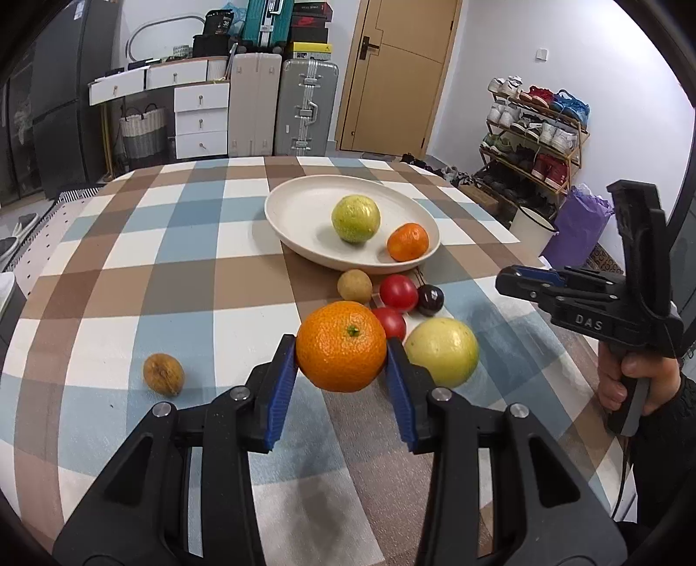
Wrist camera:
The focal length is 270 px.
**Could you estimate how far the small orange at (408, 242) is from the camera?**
29.0 centimeters.

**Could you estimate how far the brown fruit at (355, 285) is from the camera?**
23.8 centimeters.

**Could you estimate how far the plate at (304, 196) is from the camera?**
38.5 centimeters.

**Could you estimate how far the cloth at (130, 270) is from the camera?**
22.6 centimeters.

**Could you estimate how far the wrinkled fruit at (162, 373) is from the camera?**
13.8 centimeters.

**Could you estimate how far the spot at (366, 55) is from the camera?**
186.6 centimeters.

